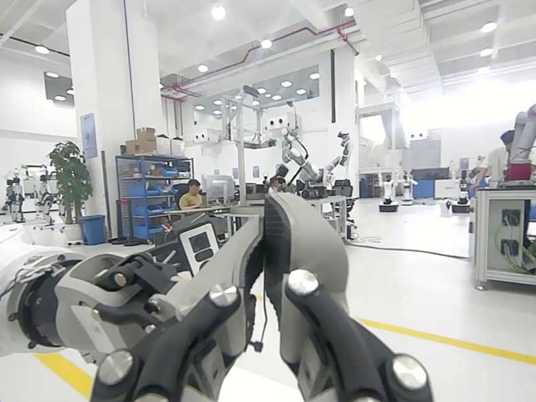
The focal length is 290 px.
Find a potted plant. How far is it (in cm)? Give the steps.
Pixel: (75, 188)
Edges: (59, 194), (91, 187)
Apparent size = sqrt((91 - 59)^2 + (194 - 187)^2) = 33 px
Physical size: about 54.2 cm
Depth = focal length * physical size / apparent size = 290 * 54.2 / 33 = 476.3 cm
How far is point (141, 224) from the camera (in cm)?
502.6
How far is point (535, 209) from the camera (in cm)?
292.2
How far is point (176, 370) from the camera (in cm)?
6.7
